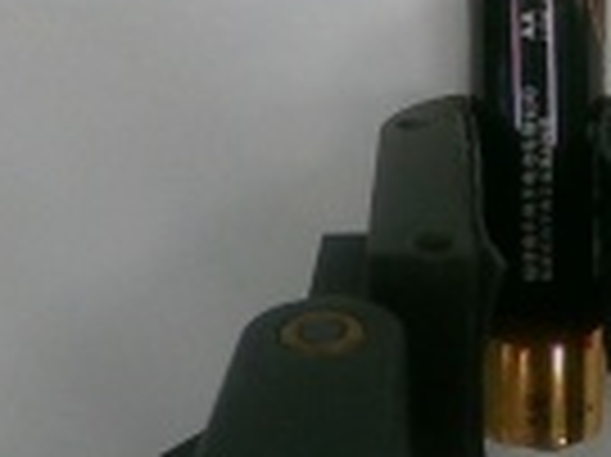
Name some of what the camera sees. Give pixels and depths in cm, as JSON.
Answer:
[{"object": "black battery", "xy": [536, 115], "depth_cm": 8.5}]

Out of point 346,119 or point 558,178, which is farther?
point 346,119

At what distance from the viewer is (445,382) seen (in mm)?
75

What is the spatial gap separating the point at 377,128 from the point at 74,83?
0.04 metres

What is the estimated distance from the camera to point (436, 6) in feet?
0.35

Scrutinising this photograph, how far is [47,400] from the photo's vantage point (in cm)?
12.5

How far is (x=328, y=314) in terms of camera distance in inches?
2.99

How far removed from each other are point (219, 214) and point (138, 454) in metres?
0.03

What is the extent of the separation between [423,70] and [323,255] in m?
0.03

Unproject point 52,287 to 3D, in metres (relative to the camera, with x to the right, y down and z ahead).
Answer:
(-0.029, 0.007, 0.122)

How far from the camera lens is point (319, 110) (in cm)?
11.2

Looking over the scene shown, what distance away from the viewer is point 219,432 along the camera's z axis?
65 millimetres

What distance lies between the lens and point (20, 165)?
121 mm

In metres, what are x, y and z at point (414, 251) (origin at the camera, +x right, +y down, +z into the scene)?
(0.008, 0.002, 0.074)

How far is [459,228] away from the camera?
76 mm

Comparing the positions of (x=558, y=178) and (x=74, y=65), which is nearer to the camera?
(x=558, y=178)
